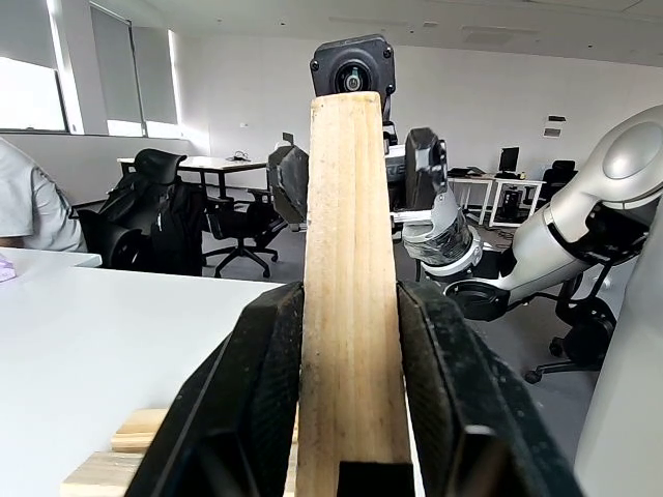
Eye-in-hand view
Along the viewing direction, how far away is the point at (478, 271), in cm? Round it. Roughly 35 cm from the viewpoint.
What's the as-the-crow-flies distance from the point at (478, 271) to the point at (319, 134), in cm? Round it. I'd say 28 cm.
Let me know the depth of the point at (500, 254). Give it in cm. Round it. 35 cm.
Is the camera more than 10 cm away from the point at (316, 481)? no
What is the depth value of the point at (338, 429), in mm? I'd say 78 mm.
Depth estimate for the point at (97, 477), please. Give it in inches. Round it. Its depth is about 10 in.
